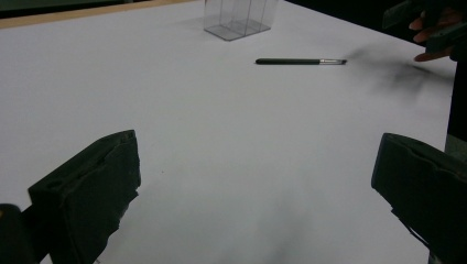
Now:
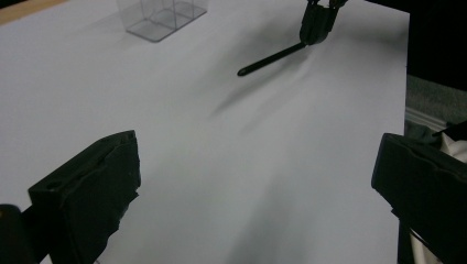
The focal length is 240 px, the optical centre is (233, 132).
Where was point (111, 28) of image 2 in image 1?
[192, 27]
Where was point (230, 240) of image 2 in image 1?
[280, 178]
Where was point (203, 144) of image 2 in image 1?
[261, 112]
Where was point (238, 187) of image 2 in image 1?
[289, 146]
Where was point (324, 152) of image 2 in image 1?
[366, 139]
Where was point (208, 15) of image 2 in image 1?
[271, 31]
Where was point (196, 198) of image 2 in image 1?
[253, 145]
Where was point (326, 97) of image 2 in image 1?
[371, 103]
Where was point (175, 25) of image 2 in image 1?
[244, 33]
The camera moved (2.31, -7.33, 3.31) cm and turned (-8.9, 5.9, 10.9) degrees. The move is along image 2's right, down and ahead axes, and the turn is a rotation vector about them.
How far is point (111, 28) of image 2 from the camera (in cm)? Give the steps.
Same point in image 1: (192, 27)
Lens distortion: small
Corrected for the turn = (192, 27) rotated by (8.9, -5.9, -10.9) degrees = (136, -11)
Disparity in y = -11 − 28 = -39 px
Pixels from centre = -11 − 132 = -143 px
Depth = (focal length × move down − pixels from centre × move ahead) / disparity = (240 × (-7.33) − (-143) × 3.31) / (-39) = (-1759.2 − (-473.33)) / (-39) = -1285.87 / (-39) = 33.0 cm
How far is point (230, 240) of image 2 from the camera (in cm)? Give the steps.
Same point in image 1: (280, 178)
Lens distortion: small
Corrected for the turn = (280, 178) rotated by (8.9, -5.9, -10.9) degrees = (258, 133)
Disparity in y = 133 − 240 = -107 px
Pixels from centre = 133 − 132 = 1 px
Depth = (focal length × move down − pixels from centre × move ahead) / disparity = (240 × (-7.33) − 1 × 3.31) / (-107) = (-1759.2 − 3.31) / (-107) = -1762.51 / (-107) = 16.5 cm
